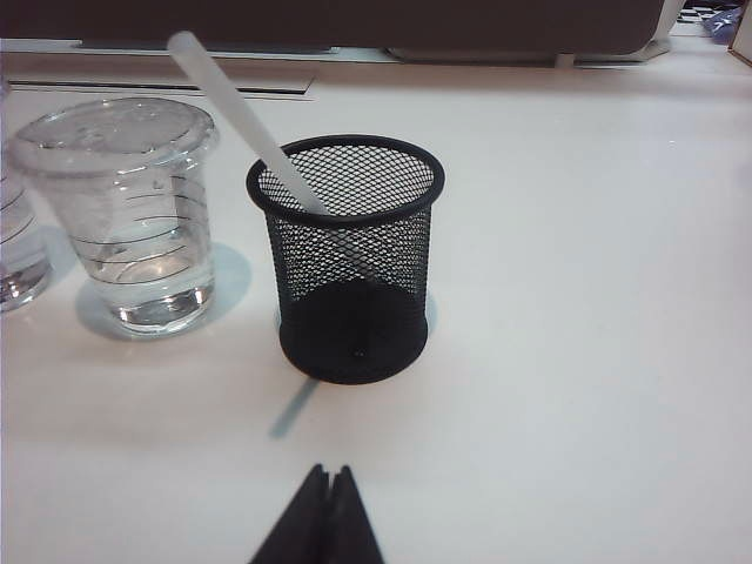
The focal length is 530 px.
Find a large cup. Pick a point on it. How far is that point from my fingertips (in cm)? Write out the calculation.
Where the fingertips would meet: pixel (332, 488), depth ≈ 9.6 cm
Large cup: pixel (350, 264), depth ≈ 23.3 cm
Forward = object depth − fingertip depth = 23.3 − 9.6 = 13.7 cm
Right of the fingertips ≈ -0.5 cm
Down from the fingertips ≈ -4.4 cm
Straight-line distance = √(forward² + right² + down²) = √(13.7² + (-0.5)² + (-4.4)²) = 14.4 cm
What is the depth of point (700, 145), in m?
0.514
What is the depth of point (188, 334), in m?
0.301
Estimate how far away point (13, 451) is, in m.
0.239
